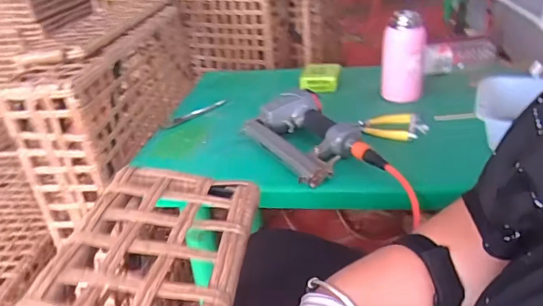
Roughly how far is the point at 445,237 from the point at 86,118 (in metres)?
0.560

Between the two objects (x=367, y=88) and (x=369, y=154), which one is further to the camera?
(x=367, y=88)

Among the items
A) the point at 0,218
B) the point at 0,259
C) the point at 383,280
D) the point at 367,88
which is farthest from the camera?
the point at 0,218

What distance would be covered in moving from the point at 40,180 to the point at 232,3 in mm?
645

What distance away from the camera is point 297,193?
2.233 feet

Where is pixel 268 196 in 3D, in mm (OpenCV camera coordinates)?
(-4, 66, 688)

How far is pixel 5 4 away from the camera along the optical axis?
1861 millimetres

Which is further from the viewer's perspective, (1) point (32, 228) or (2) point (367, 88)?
(1) point (32, 228)

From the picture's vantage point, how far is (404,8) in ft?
7.407

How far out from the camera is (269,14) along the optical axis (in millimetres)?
1165

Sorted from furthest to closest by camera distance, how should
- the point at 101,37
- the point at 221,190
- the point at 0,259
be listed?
the point at 0,259 > the point at 101,37 > the point at 221,190

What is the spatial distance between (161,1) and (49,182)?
0.581 metres

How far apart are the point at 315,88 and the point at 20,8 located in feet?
4.911

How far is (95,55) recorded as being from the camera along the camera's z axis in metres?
0.804

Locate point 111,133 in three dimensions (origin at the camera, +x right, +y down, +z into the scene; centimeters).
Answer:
(-28.4, -3.5, 79.9)

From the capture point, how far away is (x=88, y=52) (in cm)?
76.3

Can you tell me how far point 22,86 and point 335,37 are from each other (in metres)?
0.861

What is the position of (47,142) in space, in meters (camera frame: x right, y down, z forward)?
(-0.365, -0.017, 0.734)

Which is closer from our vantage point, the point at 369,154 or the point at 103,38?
the point at 369,154

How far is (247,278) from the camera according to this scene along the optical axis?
511 mm

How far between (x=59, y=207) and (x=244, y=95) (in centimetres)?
43.8

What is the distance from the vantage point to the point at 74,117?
0.704m

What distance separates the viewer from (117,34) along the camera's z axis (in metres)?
0.899
